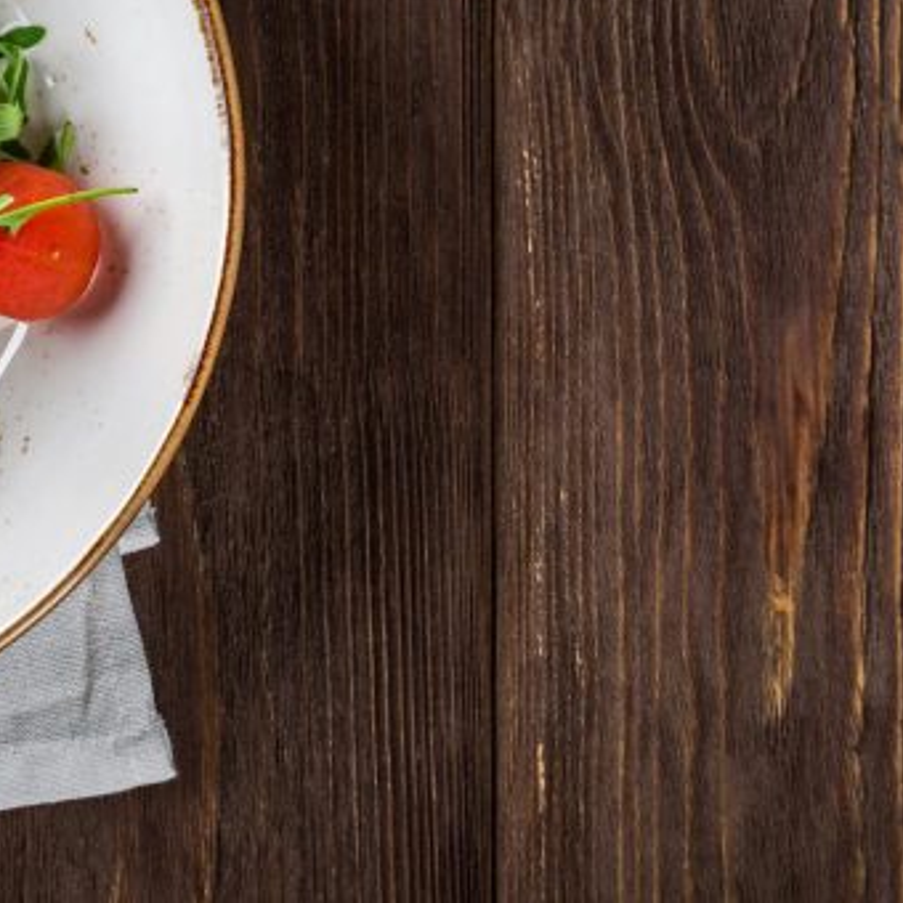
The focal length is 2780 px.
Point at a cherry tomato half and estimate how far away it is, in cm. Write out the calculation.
Position in the image: (30, 250)
Edge pixels: (1, 314), (57, 173)
Apparent span = sqrt((57 - 1)^2 + (314 - 173)^2) = 152 px
Physical span: about 2.7 cm
Distance from the camera = focal length * physical span / apparent span = 2780 * 2.7 / 152 = 49.4 cm
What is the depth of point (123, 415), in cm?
51.5
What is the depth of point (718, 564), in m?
0.57
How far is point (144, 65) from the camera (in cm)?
51.3
